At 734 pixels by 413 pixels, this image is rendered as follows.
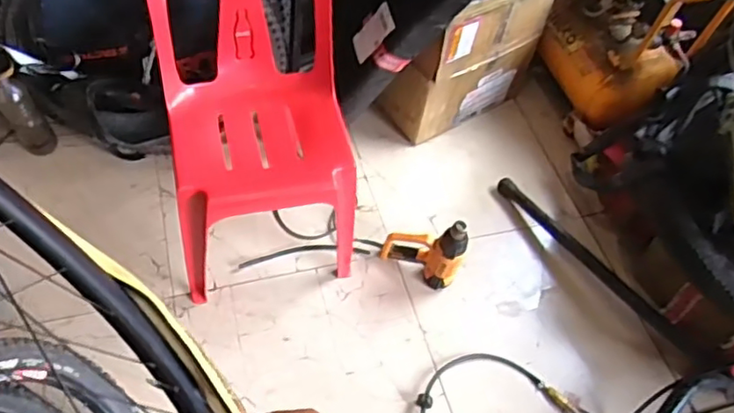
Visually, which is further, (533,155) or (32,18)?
(533,155)

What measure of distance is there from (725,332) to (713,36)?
760 millimetres

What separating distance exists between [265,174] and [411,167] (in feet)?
2.65

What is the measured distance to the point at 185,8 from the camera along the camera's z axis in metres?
1.78

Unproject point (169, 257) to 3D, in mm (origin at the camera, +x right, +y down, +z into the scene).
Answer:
(-530, 135, 1619)

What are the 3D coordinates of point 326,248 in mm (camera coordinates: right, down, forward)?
(-114, 115, 1702)

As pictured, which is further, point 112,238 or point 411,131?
point 411,131

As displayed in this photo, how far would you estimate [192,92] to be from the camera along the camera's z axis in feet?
4.48

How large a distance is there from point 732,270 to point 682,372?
0.34 meters

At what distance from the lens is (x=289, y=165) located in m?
1.32

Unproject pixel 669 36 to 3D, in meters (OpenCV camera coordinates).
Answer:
(0.837, -0.474, 1.748)

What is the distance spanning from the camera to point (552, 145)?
2049 mm

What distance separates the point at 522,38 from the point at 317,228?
85.0 centimetres

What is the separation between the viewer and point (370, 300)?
1.62 meters

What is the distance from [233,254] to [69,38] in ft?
2.43

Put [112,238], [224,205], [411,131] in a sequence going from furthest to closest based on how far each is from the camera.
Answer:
[411,131] → [112,238] → [224,205]

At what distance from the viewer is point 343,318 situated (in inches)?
62.77

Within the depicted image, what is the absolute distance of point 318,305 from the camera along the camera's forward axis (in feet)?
5.29

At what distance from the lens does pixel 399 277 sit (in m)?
1.67

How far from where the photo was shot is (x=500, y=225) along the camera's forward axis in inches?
74.15

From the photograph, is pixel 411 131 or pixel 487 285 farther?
pixel 411 131

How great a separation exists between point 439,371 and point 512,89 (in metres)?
1.05

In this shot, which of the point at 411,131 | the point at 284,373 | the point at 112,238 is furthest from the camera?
the point at 411,131
